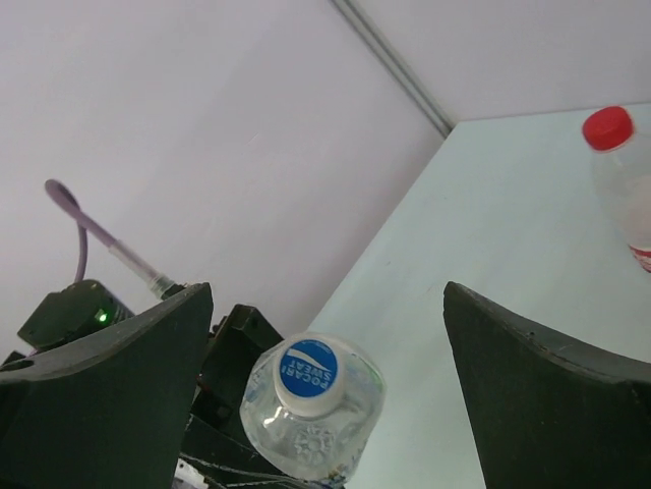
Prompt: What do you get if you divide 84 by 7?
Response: 12

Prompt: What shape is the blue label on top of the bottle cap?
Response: Round, like a circle

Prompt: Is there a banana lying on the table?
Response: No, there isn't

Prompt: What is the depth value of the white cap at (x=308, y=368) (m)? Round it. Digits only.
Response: 0.18

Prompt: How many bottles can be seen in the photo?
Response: There are two bottles.

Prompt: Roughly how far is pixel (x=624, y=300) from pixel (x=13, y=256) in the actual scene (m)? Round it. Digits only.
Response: 0.90

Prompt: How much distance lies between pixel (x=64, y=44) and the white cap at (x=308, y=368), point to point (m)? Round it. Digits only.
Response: 0.73

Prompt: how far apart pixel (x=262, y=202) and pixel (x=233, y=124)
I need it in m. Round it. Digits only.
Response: 0.16

